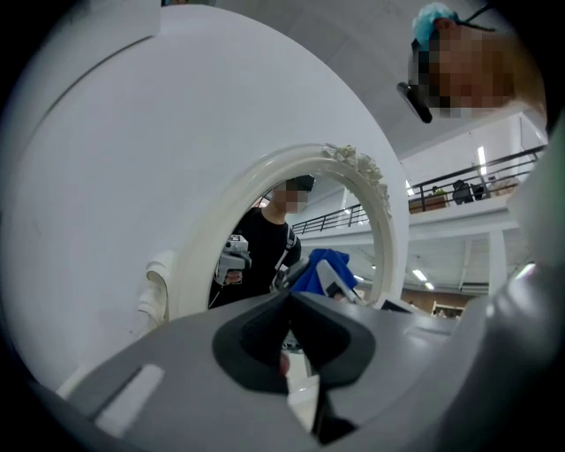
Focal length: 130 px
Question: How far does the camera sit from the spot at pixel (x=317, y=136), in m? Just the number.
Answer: 0.273

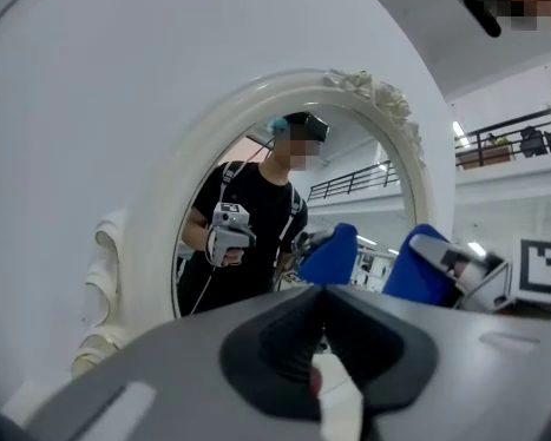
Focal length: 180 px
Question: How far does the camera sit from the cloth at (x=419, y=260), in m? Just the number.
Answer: 0.172

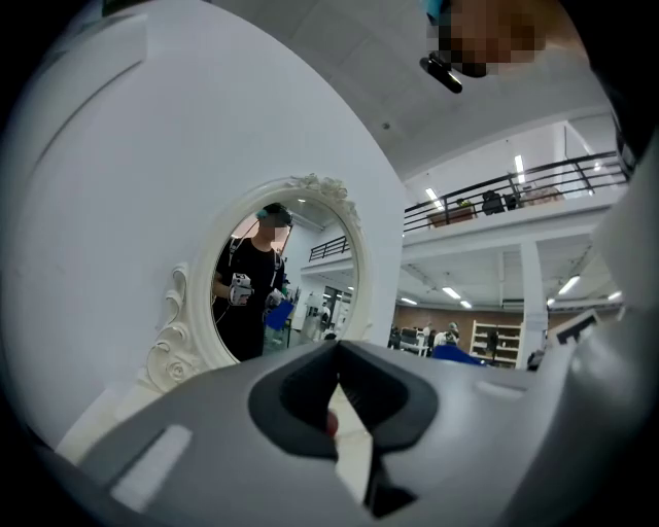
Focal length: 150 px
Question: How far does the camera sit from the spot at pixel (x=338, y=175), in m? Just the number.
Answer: 0.563

